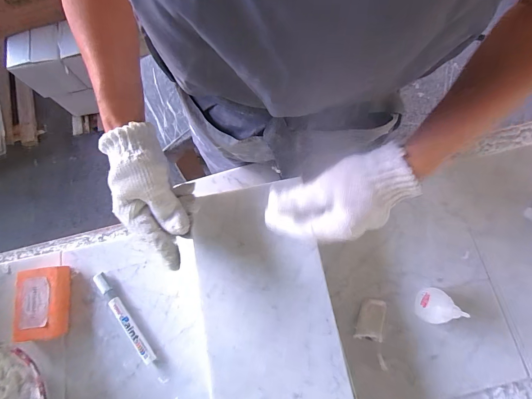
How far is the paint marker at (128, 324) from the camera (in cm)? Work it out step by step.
Opposite edges: (96, 274), (152, 363)
True size across the view ≈ 14.9 cm
Size in the image = √((152 - 96)² + (363 - 274)²) = 105 px
Focal length ≈ 300 px
Distance from the camera = focal length × true size / size in the image = 300 × 14.9 / 105 = 42.6 cm
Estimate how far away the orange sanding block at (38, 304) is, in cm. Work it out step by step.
Opposite edges: (41, 267), (41, 340)
True size across the view ≈ 10.3 cm
Size in the image = 340 - 267 = 73 px
Distance from the camera = focal length × true size / size in the image = 300 × 10.3 / 73 = 42.3 cm
